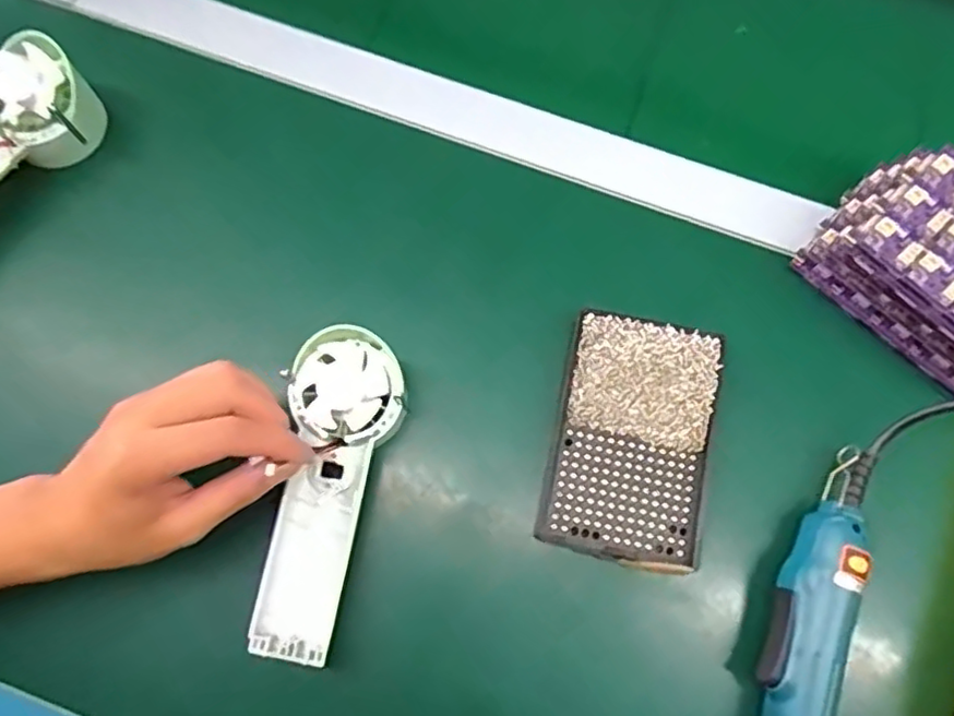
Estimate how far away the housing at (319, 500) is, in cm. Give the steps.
Endpoints: (352, 324), (309, 666)
Physical span ≈ 18.9 cm
Apparent span = √((352 − 309)² + (666 − 324)²) = 345 px
Focal length ≈ 690 px
Depth = focal length × physical span / apparent span = 690 × 18.9 / 345 = 37.8 cm
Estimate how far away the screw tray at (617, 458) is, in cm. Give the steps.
Endpoints: (660, 321), (612, 560)
Physical span ≈ 14.0 cm
Apparent span = √((660 − 612)² + (560 − 321)²) = 244 px
Depth = focal length × physical span / apparent span = 690 × 14.0 / 244 = 39.6 cm
